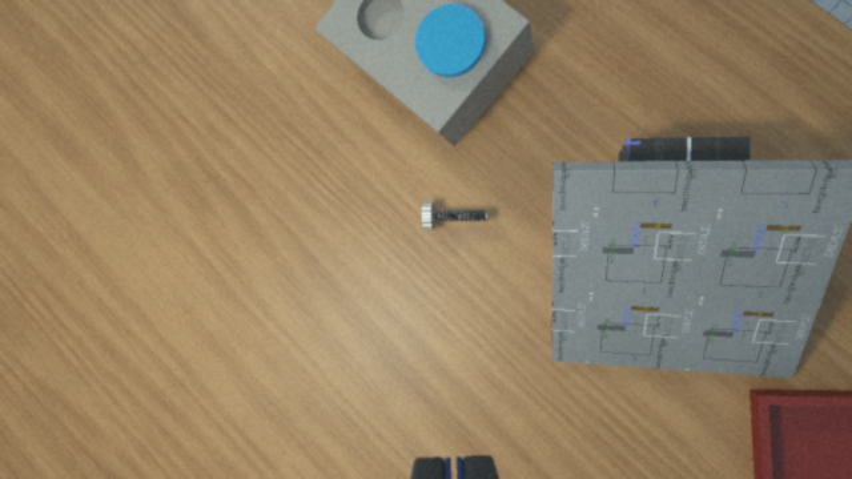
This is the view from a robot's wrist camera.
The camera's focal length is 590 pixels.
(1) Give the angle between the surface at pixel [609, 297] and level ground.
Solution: 38 deg
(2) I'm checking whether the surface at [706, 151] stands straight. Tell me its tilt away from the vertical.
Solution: 90 deg
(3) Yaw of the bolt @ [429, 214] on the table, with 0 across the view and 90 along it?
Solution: 1 deg
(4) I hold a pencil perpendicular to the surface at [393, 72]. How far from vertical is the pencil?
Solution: 0 deg
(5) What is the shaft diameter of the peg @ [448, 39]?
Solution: 4 centimetres
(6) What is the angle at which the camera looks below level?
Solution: 76 deg
